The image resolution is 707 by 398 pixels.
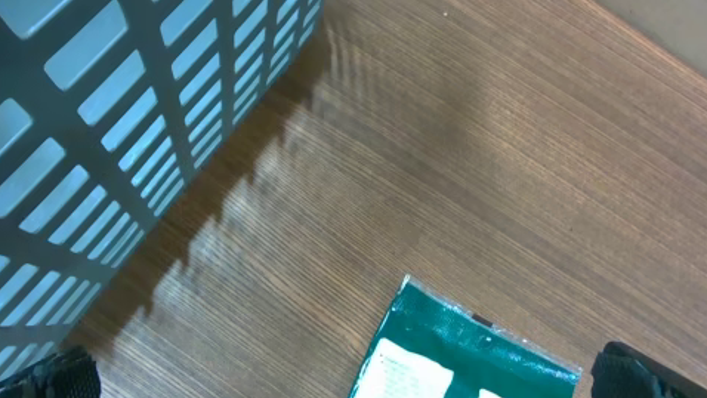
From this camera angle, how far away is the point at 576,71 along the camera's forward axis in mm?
417

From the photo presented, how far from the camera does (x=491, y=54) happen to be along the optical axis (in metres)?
0.410

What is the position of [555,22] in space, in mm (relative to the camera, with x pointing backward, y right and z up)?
(-432, 181, 158)

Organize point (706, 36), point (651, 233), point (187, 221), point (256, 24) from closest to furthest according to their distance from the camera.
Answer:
1. point (256, 24)
2. point (187, 221)
3. point (651, 233)
4. point (706, 36)

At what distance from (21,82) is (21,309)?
114 mm

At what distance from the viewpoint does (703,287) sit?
14.47 inches

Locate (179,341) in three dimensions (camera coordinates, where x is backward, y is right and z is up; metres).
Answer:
(-0.303, -0.111, -0.090)

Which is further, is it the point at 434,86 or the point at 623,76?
the point at 623,76

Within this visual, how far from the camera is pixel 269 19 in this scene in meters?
0.245

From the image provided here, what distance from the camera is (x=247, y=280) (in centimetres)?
32.1

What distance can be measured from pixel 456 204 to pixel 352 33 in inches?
6.50

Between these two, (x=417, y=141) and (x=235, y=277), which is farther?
(x=417, y=141)

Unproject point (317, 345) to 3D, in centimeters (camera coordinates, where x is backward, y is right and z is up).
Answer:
(-31.4, -2.4, -9.6)

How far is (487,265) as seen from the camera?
0.349 meters

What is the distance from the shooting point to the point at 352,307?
325mm

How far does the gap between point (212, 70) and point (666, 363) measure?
36.3 cm

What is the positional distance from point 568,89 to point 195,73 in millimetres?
327

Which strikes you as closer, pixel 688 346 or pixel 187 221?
pixel 187 221

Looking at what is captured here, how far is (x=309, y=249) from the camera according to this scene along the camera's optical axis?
0.334 metres

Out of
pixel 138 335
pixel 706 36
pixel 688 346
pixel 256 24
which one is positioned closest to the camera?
pixel 256 24

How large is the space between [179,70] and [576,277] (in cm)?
30.7

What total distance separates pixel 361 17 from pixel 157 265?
0.255m

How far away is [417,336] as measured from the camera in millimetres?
316
